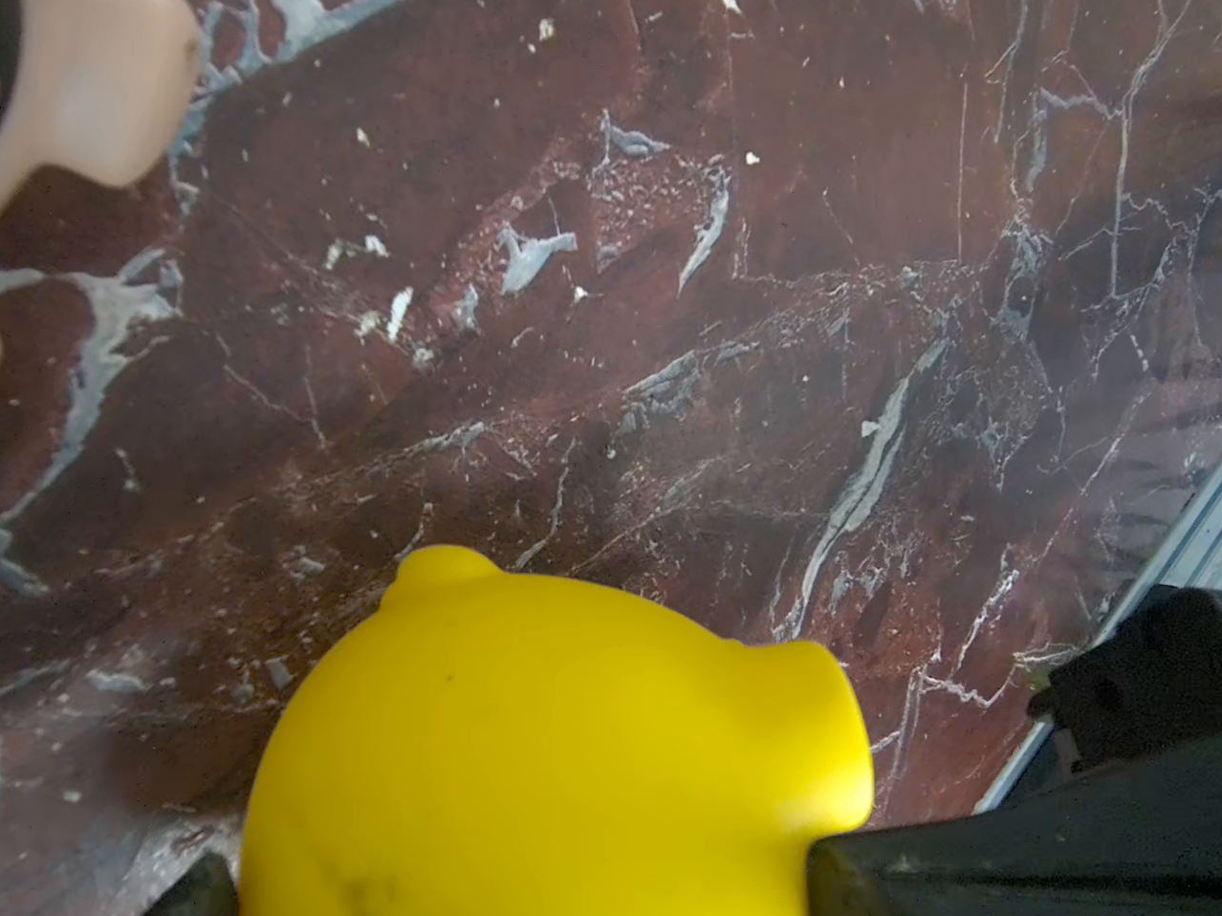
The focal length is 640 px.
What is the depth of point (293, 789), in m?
0.090
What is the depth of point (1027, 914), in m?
0.100
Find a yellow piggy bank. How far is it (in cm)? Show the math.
Position in the image: (554, 783)
Opposite edges: (250, 806), (803, 873)
Size in pixels = sqrt((803 - 250)^2 + (873 - 806)^2) = 557 px
Real size ≈ 7.8 cm
Distance = focal length * real size / size in pixels = 640 * 7.8 / 557 = 9.0 cm
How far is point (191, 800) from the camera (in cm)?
14.1
